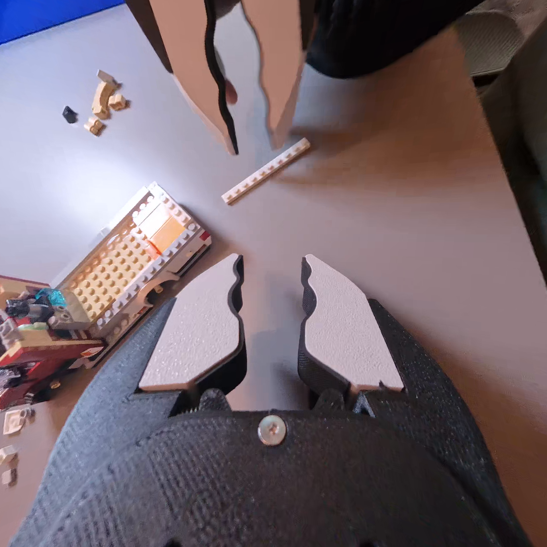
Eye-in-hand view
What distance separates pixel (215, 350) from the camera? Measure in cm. Roughly 7.2 cm
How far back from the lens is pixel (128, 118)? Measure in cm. Roughly 24.0 cm
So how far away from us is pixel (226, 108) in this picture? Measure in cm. Roughly 15.1 cm
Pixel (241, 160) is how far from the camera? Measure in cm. Roughly 19.4 cm
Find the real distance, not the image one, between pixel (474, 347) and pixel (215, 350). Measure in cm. Roughly 14.1 cm
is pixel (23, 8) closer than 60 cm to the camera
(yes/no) Yes
